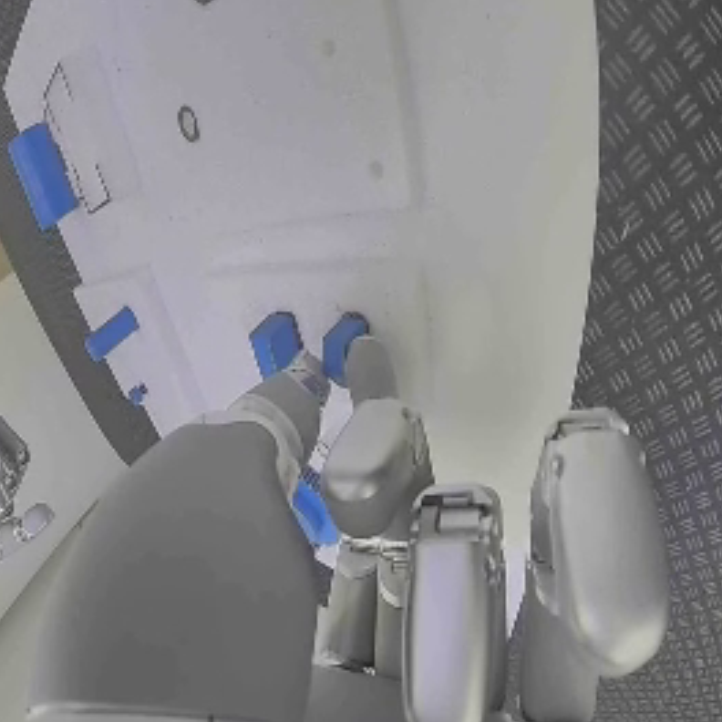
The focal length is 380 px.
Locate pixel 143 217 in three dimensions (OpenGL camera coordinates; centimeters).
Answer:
(-11.9, 7.0, -18.6)

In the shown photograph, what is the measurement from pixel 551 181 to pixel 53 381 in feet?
5.012

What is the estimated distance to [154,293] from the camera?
0.686ft

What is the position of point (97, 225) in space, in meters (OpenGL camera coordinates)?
(-0.181, 0.086, -0.220)

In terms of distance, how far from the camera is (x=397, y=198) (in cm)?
10.9

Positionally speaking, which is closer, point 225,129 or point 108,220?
point 225,129

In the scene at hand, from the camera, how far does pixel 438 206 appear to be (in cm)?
10.9

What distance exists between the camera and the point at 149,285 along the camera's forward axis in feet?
0.679

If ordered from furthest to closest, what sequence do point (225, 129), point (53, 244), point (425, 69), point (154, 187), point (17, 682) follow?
point (17, 682) → point (53, 244) → point (154, 187) → point (225, 129) → point (425, 69)

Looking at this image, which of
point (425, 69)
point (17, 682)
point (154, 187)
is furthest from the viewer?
point (17, 682)

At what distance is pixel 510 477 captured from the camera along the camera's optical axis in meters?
0.140

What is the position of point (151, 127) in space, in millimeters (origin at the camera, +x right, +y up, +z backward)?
(-94, 93, -150)

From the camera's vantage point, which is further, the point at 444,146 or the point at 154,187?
the point at 154,187

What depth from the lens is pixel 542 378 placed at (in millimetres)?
115

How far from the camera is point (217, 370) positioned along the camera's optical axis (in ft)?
0.708

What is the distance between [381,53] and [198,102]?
7.8cm

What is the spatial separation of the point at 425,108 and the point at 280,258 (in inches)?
2.86

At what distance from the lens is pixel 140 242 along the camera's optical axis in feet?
0.649

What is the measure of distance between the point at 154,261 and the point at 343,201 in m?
0.139

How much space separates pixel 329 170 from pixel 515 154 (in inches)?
2.19

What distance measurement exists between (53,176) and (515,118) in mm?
273

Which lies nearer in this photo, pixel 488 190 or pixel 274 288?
pixel 488 190

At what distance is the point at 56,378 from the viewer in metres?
1.084
